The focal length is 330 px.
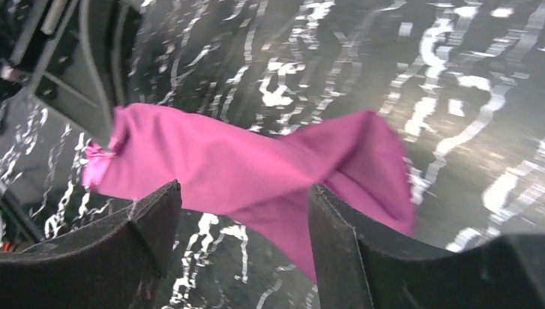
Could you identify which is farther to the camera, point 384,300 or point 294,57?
point 294,57

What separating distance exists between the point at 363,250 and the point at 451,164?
0.193 meters

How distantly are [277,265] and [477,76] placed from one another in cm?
21.3

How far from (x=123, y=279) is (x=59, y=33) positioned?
0.228m

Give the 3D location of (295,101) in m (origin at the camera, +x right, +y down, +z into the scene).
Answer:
(0.020, -0.046, 0.281)

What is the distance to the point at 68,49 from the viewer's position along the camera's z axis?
0.242m

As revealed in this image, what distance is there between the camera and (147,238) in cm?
10.1

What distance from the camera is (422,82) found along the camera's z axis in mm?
241

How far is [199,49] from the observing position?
323 mm

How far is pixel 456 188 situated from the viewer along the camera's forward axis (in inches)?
9.17

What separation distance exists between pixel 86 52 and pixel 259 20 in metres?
0.148

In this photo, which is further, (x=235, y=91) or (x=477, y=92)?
(x=235, y=91)

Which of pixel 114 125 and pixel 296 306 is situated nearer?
pixel 114 125

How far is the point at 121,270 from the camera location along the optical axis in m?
0.082

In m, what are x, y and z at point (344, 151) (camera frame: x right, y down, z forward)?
(0.054, -0.002, 0.248)

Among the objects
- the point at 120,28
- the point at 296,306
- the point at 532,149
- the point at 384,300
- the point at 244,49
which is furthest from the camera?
the point at 244,49

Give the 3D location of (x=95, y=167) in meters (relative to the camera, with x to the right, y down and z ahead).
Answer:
(-0.144, 0.011, 0.257)

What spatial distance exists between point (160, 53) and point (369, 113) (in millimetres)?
229

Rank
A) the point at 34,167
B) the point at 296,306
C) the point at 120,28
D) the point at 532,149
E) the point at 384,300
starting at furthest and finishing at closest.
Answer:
the point at 34,167 → the point at 296,306 → the point at 120,28 → the point at 532,149 → the point at 384,300

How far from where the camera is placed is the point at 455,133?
9.18 inches

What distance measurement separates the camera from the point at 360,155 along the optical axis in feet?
0.825

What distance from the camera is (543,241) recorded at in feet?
0.114

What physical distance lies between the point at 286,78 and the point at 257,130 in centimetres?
5.3
